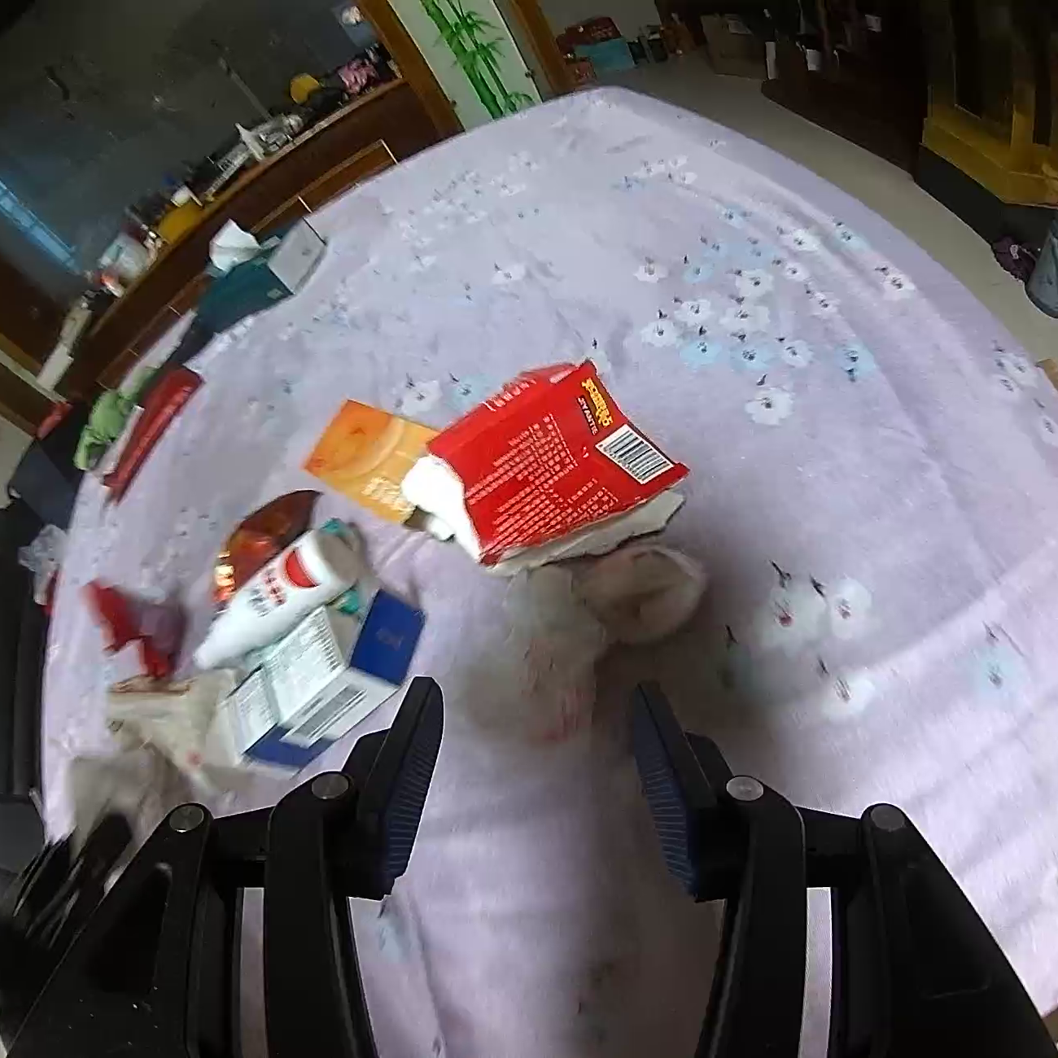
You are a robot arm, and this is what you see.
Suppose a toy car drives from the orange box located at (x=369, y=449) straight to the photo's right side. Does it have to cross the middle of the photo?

yes

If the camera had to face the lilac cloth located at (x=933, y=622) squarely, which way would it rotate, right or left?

right

